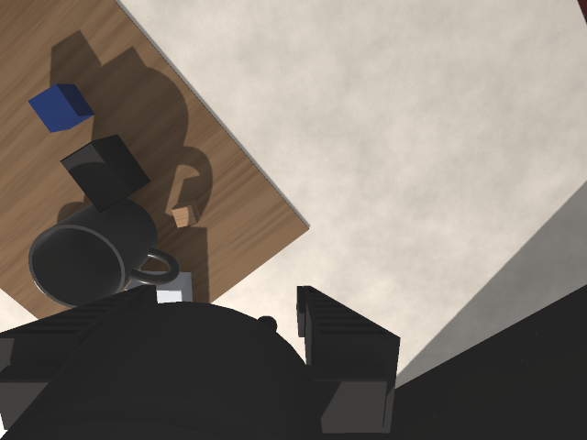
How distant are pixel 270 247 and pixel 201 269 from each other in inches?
3.13

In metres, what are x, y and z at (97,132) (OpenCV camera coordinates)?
(-0.187, -0.084, 0.358)

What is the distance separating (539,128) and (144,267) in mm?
428

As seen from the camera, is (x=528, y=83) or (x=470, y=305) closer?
(x=528, y=83)

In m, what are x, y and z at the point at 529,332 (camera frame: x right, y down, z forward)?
(0.389, 0.185, 0.617)

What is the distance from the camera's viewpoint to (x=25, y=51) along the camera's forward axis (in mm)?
334

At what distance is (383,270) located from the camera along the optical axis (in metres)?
0.41

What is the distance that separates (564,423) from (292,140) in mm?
503

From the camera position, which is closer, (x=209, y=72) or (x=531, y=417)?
(x=209, y=72)

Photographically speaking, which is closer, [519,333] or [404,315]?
[404,315]

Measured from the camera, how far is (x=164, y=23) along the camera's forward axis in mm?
330

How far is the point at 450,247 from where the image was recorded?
1.333ft

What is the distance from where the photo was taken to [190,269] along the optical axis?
0.41 metres

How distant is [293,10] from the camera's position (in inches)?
12.95

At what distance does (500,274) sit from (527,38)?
24.0 centimetres

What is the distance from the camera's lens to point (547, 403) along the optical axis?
0.52 meters

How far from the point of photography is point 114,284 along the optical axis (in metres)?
0.36
